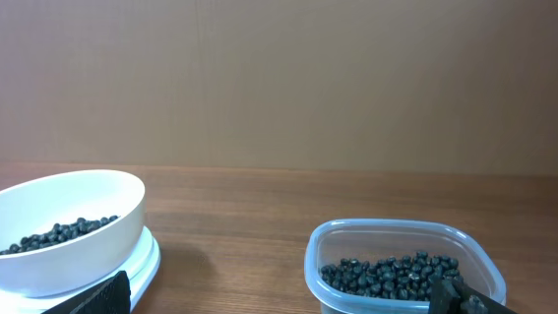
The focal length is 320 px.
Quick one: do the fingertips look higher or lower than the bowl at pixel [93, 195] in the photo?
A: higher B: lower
B: lower
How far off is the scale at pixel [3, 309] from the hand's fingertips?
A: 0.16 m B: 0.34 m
B: 0.34 m
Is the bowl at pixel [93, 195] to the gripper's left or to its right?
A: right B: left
B: left
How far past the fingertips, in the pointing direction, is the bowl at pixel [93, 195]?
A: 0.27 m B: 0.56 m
A: 0.27 m
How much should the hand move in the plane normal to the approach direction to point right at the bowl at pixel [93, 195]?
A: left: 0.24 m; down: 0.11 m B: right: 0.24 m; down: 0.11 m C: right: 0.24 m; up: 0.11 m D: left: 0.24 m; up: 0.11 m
A: left: 0.24 m; down: 0.11 m
